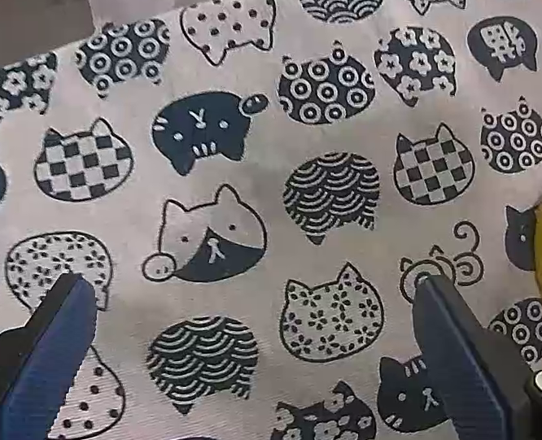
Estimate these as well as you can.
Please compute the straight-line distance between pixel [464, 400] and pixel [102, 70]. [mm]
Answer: approximately 185 mm
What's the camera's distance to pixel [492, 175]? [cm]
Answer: approximately 21.4 cm
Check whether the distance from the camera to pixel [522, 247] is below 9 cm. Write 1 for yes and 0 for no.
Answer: 0
